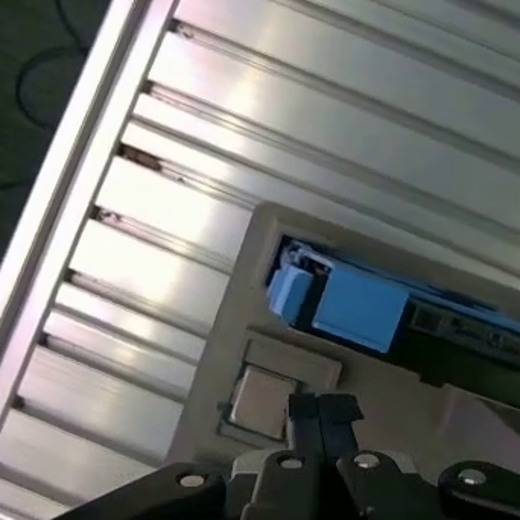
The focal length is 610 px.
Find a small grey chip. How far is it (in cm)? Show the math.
Position in the image: (260, 393)
Edges: (253, 431), (273, 371)
Apparent span = sqrt((273 - 253)^2 + (431 - 371)^2) = 63 px
Physical span ≈ 3.3 cm
Distance from the camera = focal length * physical span / apparent span = 610 * 3.3 / 63 = 32.0 cm
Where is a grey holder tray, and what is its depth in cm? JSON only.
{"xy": [481, 415], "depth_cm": 34.3}
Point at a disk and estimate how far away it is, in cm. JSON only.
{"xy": [450, 339], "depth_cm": 19.9}
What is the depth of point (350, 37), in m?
0.361
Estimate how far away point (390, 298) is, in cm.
19.5
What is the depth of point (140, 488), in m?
0.104
